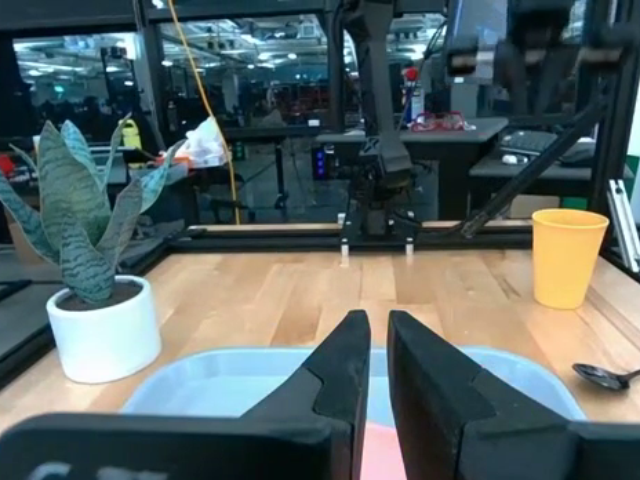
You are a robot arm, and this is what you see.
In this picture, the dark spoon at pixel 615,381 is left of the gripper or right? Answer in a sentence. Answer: In the photo, the dark spoon at pixel 615,381 is found to the right of the gripper.
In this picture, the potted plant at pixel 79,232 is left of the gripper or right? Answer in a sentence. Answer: In the photo, the potted plant at pixel 79,232 is found to the left of the gripper.
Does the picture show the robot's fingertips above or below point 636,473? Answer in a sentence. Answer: In the picture, the robot's fingertips are above point 636,473.
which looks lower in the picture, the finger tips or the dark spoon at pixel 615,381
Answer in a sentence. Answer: In the picture, the dark spoon at pixel 615,381 appears lower than the finger tips.
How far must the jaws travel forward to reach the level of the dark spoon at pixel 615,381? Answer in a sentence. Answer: Moving straight along its axis, the tool tip reaches the level of the dark spoon at pixel 615,381 after 23.3 cm.
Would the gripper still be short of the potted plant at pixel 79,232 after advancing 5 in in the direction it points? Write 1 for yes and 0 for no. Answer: 1
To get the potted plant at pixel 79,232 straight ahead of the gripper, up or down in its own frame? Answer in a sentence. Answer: In the gripper's own frame, the vertical direction toward the potted plant at pixel 79,232 is down.
